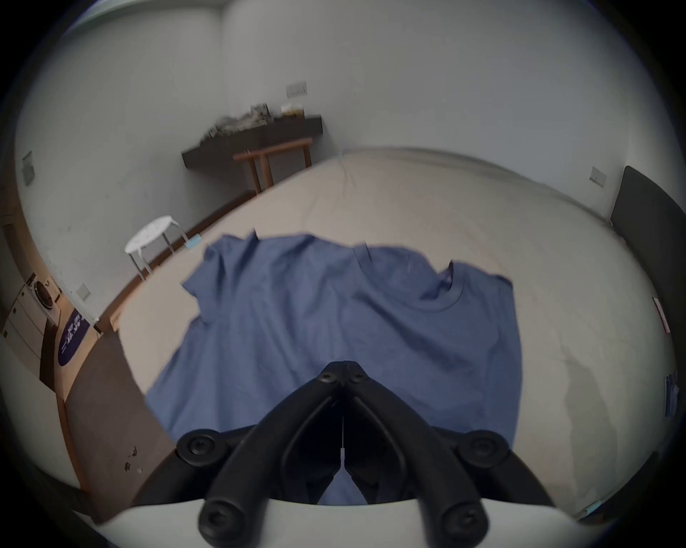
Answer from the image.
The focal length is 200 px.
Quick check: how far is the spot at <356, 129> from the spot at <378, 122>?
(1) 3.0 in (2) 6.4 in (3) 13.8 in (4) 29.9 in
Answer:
2
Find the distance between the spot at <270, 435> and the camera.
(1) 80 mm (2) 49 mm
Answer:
2
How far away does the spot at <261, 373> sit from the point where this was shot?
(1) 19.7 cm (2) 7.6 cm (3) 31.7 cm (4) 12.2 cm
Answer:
1
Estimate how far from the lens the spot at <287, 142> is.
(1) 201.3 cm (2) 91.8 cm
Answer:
2
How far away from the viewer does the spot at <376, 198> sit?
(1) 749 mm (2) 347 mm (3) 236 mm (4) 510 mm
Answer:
4
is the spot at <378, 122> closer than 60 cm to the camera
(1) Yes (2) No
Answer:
2
